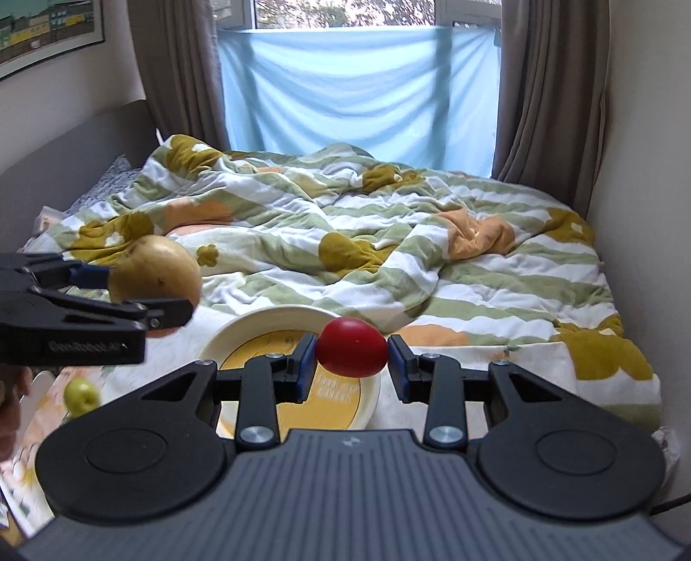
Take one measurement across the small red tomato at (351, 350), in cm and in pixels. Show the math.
Real span ≈ 2.6 cm
Opposite edges: (347, 376), (358, 318)
Span in the image = sqrt((358 - 347)^2 + (376 - 318)^2) = 59 px
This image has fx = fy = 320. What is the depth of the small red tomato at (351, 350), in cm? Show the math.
Distance from the camera = focal length * real span / span in the image = 320 * 2.6 / 59 = 14.1 cm
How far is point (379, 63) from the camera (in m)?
1.185
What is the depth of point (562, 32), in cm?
73.3
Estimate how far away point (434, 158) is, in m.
1.387
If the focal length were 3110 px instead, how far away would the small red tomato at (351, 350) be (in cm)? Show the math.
Distance from the camera = focal length * real span / span in the image = 3110 * 2.6 / 59 = 137.1 cm
